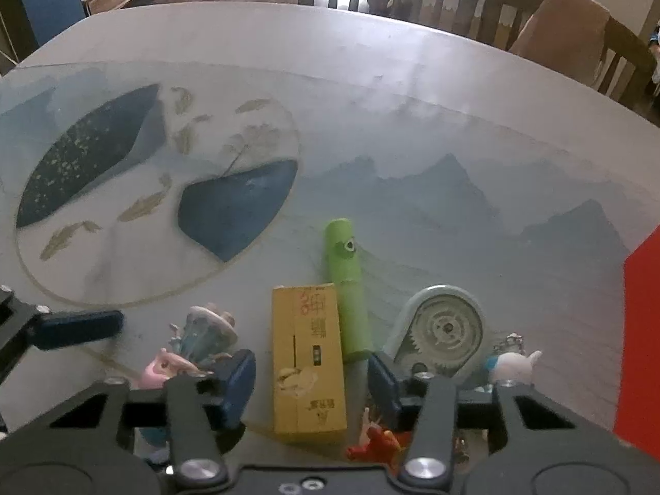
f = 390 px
Suppose a half-photo thumbnail must include the part of the cloth at pixel column 563, row 38. Which half, left or right, should it show? Answer in JSON.
Answer: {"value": "right"}
Where, left or right, would the cloth at pixel column 563, row 38 be in a left-right mirrored copy of the picture? Answer in JSON.
Answer: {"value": "left"}
